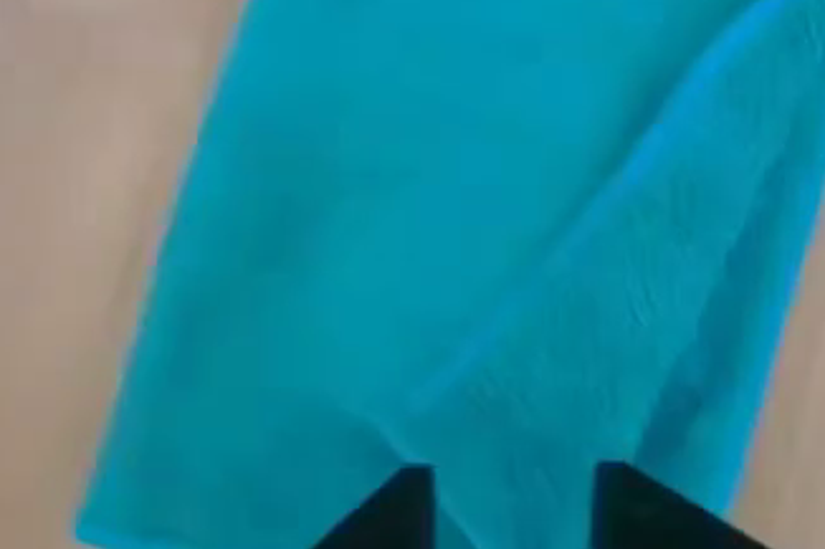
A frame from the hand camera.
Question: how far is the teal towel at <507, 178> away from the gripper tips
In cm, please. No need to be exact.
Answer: about 10 centimeters

